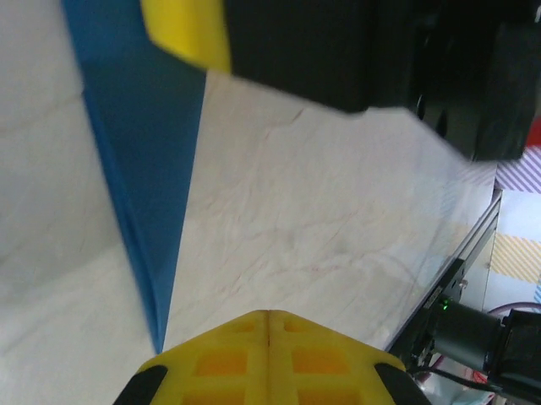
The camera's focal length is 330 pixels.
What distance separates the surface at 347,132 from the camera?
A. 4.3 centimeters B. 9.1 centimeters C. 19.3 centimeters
C. 19.3 centimeters

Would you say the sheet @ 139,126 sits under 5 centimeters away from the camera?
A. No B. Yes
A. No

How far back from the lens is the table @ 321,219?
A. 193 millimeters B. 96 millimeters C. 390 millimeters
A. 193 millimeters

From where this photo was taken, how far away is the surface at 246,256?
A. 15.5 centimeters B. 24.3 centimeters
A. 15.5 centimeters

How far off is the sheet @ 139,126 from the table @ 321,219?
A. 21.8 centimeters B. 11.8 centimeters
B. 11.8 centimeters

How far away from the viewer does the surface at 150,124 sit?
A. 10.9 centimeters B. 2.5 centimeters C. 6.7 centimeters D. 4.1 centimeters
A. 10.9 centimeters

